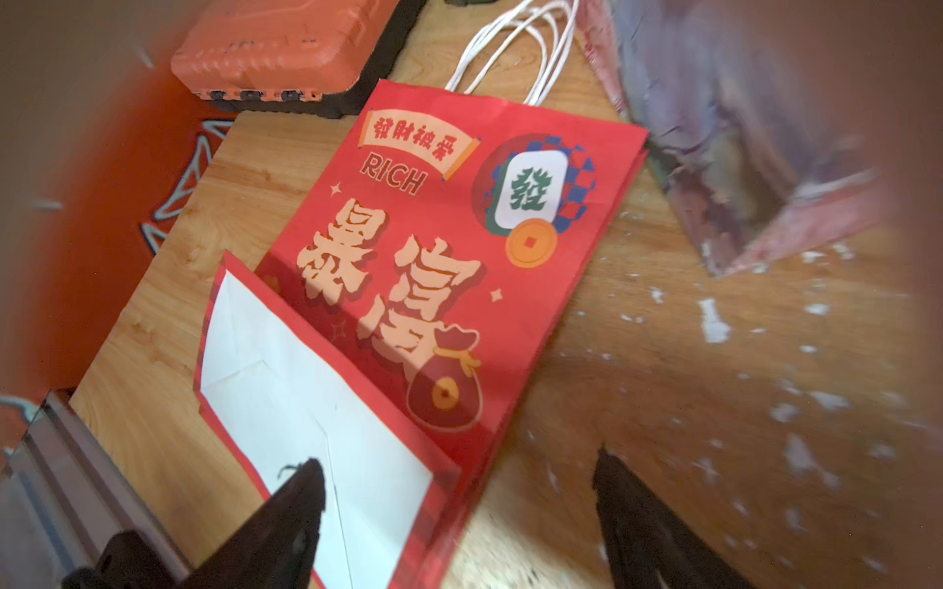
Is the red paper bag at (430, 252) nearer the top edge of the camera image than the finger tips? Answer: yes
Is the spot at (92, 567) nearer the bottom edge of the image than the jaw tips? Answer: yes
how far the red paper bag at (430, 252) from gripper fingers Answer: about 138 mm
